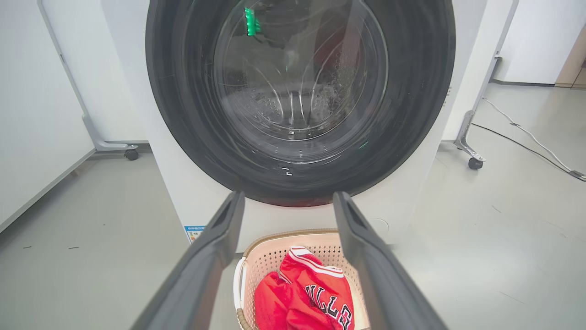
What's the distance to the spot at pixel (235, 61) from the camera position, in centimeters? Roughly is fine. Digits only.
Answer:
37
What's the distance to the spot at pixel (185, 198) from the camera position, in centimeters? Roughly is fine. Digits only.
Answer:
50
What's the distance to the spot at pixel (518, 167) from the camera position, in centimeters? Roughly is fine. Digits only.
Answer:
103
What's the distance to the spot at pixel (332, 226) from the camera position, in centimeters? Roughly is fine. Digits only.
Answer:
56
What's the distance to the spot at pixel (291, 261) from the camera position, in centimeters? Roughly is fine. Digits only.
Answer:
53
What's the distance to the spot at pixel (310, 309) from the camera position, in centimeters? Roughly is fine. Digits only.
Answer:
40
